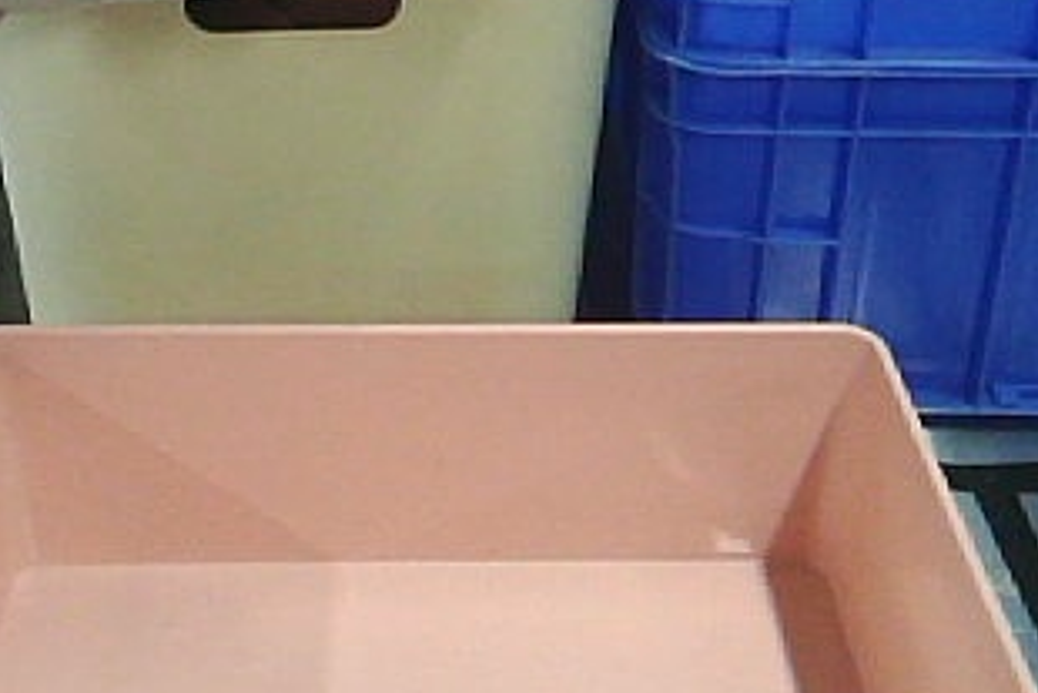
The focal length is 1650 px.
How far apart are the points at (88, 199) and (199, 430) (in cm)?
10.0
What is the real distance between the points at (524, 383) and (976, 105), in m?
0.209
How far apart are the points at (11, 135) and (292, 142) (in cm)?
10.7
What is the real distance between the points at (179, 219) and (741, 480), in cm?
23.1
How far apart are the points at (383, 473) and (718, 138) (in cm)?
18.1
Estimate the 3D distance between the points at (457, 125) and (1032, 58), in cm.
21.8
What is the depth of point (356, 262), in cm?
64.4
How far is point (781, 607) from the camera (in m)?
0.594
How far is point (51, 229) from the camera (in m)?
0.639
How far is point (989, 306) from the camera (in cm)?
67.0
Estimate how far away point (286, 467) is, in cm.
59.5
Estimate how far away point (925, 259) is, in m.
0.661
